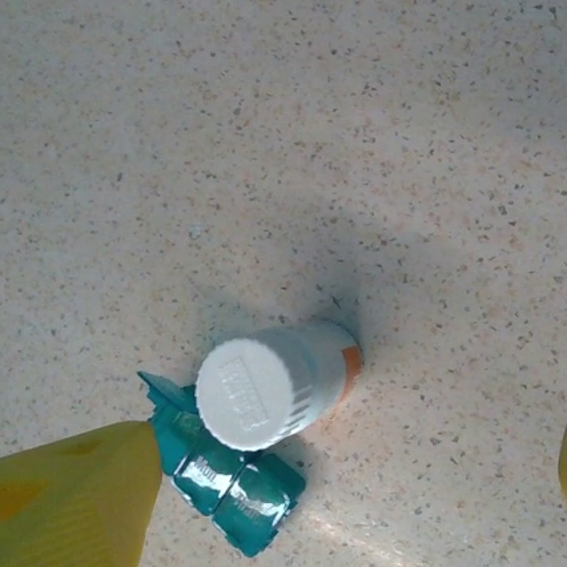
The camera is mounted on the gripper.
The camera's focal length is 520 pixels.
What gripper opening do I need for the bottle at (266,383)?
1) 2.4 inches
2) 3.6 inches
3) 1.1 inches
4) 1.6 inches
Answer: 4)
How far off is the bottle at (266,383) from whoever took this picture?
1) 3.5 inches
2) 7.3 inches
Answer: 2)
